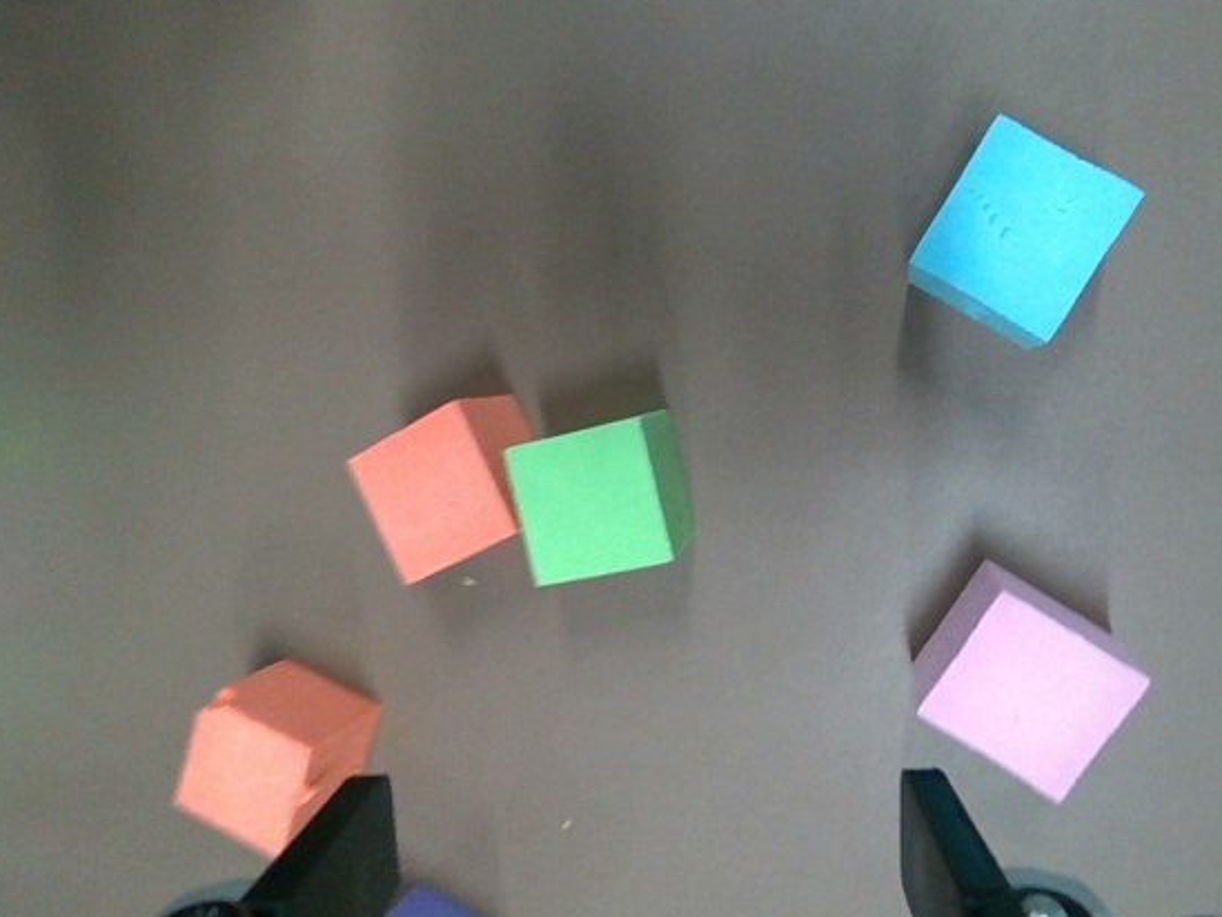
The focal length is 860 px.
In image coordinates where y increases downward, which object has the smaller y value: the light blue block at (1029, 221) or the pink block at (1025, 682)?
the light blue block
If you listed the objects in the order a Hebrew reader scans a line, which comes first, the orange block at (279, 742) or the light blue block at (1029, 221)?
the light blue block
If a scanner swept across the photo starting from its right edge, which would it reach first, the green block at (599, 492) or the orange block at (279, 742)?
the green block
